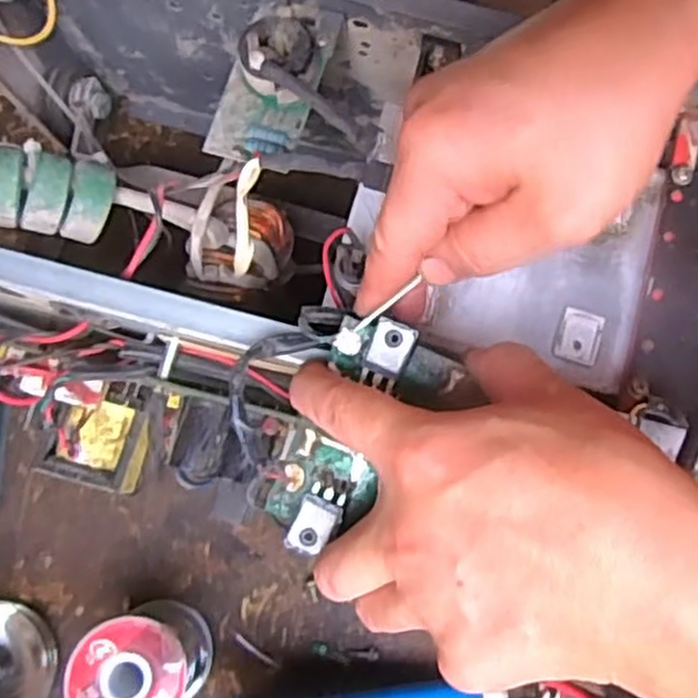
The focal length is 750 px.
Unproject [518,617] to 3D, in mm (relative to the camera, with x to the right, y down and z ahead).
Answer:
(50, 77, 215)

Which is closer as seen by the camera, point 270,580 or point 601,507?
point 601,507

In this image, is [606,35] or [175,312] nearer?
[606,35]

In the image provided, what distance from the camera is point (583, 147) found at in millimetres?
215

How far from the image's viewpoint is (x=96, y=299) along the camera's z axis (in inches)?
12.70

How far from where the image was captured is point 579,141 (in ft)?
0.70

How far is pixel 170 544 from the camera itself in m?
0.50

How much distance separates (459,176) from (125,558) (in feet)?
1.23

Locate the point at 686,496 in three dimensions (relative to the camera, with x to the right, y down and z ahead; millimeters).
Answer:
(94, 40, 197)

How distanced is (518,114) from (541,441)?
0.314ft

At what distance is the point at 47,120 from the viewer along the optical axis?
1.619ft

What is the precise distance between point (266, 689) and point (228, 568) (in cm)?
7.6

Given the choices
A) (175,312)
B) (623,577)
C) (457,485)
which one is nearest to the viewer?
(623,577)

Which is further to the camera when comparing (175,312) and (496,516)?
(175,312)

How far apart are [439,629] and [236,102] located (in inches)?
10.13

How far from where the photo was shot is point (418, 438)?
0.23m

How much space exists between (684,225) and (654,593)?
212 mm

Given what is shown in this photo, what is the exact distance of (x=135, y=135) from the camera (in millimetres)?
560

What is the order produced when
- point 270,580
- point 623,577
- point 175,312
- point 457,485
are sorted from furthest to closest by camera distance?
point 270,580, point 175,312, point 457,485, point 623,577

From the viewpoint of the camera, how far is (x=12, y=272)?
0.33 meters

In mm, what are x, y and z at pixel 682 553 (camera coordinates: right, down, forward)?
(89, 54, 190)

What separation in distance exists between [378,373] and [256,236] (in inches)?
5.39

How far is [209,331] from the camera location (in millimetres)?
317
